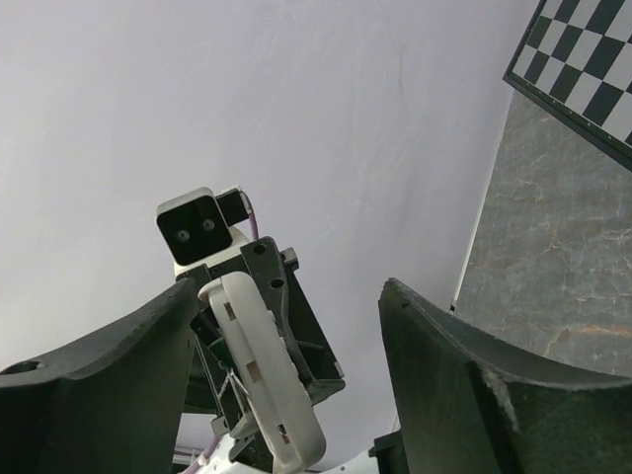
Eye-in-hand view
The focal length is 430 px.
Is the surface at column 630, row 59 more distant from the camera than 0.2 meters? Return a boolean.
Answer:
True
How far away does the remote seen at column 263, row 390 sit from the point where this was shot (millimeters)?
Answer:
About 106 millimeters.
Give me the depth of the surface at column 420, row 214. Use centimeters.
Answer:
About 72.3 centimeters.
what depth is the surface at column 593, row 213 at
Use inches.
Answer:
About 17.3 inches.
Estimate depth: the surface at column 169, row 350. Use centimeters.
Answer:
About 11.1 centimeters.
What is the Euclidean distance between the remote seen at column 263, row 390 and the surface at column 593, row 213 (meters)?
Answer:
About 0.446 meters.
